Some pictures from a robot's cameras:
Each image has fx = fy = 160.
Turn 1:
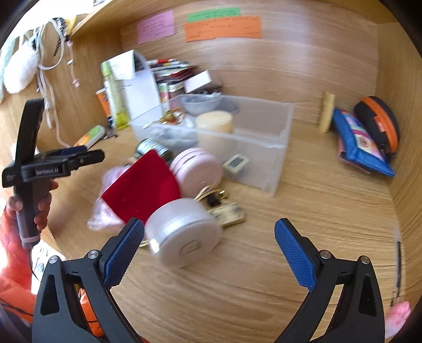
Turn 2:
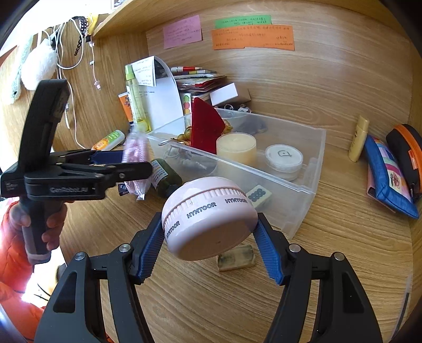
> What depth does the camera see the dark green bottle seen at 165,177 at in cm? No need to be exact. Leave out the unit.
21
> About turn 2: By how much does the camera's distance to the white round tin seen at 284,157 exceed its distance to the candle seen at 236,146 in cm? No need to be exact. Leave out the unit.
3
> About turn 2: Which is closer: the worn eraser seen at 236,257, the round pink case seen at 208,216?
round pink case
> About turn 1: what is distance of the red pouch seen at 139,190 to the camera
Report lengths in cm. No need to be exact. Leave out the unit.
15
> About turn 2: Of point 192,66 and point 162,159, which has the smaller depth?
point 162,159
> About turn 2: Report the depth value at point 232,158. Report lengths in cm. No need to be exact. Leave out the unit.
20
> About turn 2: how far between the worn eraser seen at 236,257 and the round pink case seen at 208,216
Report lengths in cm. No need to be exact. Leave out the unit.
10
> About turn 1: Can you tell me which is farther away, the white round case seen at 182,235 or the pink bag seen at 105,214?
pink bag
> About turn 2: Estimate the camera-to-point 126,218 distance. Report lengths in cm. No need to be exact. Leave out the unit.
21
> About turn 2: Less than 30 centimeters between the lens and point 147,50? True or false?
False
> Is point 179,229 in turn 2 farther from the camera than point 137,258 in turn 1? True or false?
False
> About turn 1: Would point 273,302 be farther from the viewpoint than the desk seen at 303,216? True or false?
False
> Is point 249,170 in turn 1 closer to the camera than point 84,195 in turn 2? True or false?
False
